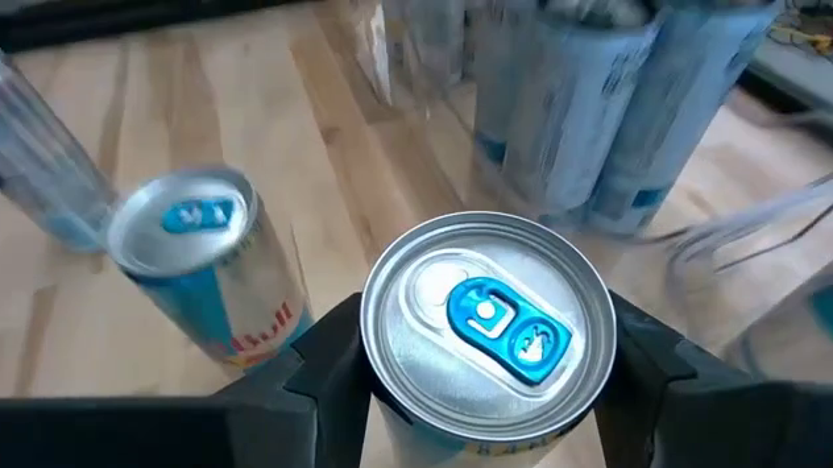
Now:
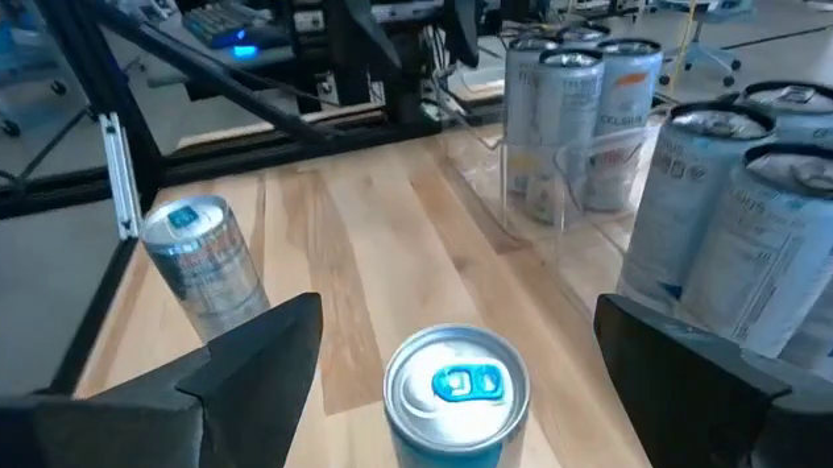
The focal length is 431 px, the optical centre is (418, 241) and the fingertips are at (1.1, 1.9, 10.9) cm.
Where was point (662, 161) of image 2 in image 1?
[488, 6]
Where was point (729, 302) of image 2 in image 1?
[530, 152]
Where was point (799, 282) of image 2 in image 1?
[587, 123]
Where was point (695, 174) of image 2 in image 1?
[510, 18]
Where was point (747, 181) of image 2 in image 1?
[539, 18]
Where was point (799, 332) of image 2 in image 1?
[601, 181]
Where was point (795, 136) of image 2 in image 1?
out of view
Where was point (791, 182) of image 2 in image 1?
[572, 13]
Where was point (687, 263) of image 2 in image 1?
[507, 120]
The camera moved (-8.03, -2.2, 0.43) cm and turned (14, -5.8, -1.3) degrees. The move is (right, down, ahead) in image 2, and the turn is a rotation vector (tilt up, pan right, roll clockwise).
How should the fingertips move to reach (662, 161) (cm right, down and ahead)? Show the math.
Match in image 1: (488, 6)
Lens distortion: small
Without the rotation = (488, 6) rotated by (-14, 5.8, 1.3) degrees = (529, 127)
Disparity in x = 529 - 662 = -133 px
Pixels from centre = 529 - 418 = 111 px
Depth = (focal length * move right - pixels from centre * move ahead) / disparity = (431 * (-8.03) - 111 * 0.43) / (-133) = (-3460.93 - 47.73) / (-133) = -3508.66 / (-133) = 26.4 cm
Right of the camera: about 15.1 cm
Down from the camera: about -4.9 cm
Offset = (right, down, depth) - fingertips = (15.1, -4.9, 26.4) - (1.1, 1.9, 10.9) = (14.0, -6.8, 15.5) cm
Would closing now pinch that exact spot? no
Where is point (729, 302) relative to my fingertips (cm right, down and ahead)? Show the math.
Match in image 1: (530, 152)
Lens distortion: small
Without the rotation = (530, 152) rotated by (-14, 5.8, 1.3) degrees = (576, 261)
Disparity in x = 576 - 729 = -153 px
Pixels from centre = 576 - 418 = 158 px
Depth = (focal length * move right - pixels from centre * move ahead) / disparity = (431 * (-8.03) - 158 * 0.43) / (-153) = (-3460.93 - 67.94) / (-153) = -3528.87 / (-153) = 23.1 cm
Right of the camera: about 16.9 cm
Down from the camera: about 3.3 cm
Offset = (right, down, depth) - fingertips = (16.9, 3.3, 23.1) - (1.1, 1.9, 10.9) = (15.8, 1.4, 12.2) cm
Would closing now pinch that exact spot? no
